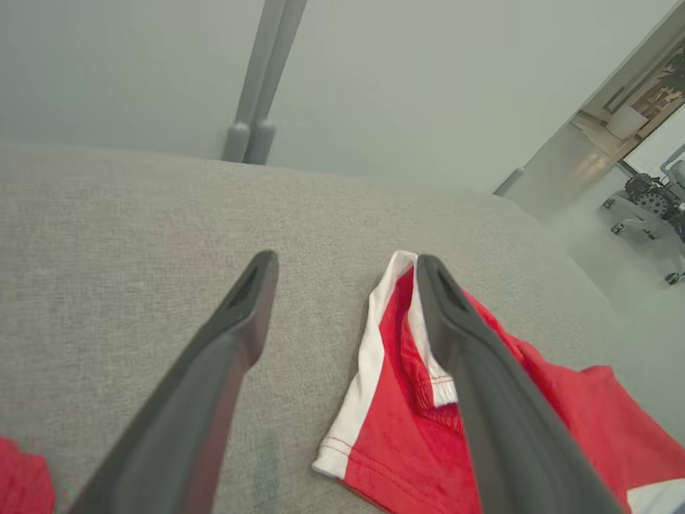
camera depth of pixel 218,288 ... 22.9 centimetres.
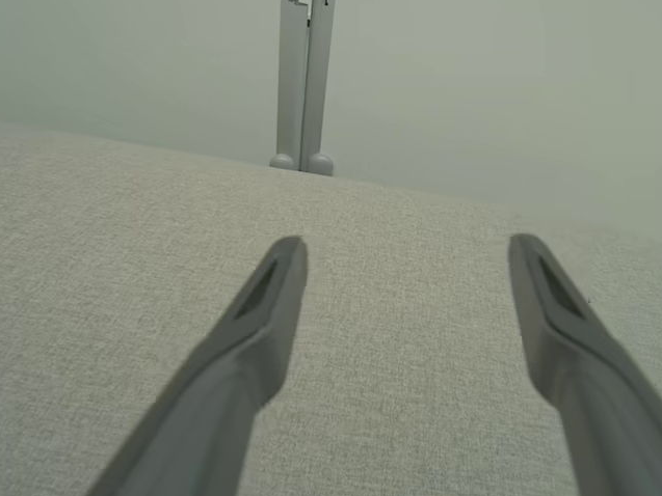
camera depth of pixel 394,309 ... 30.3 centimetres.
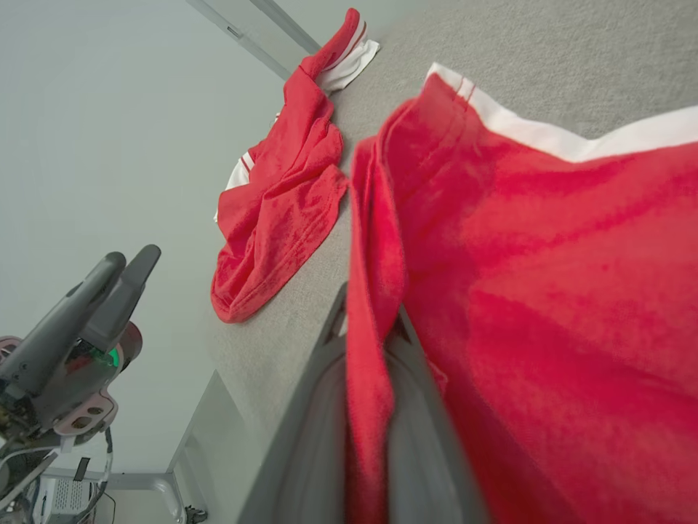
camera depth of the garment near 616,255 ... 14.0 centimetres.
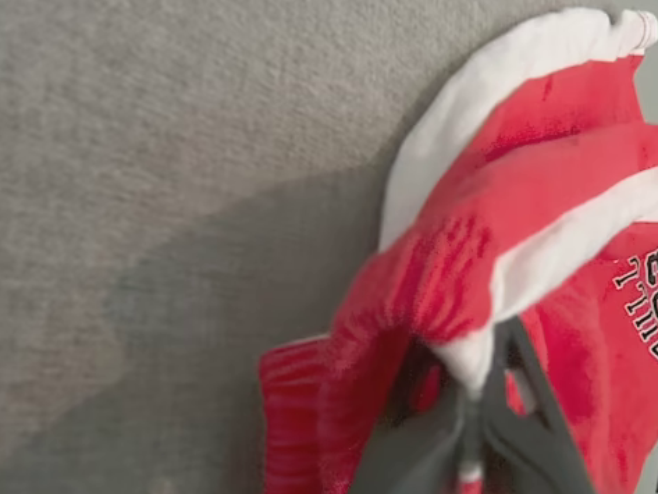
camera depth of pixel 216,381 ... 11.4 centimetres.
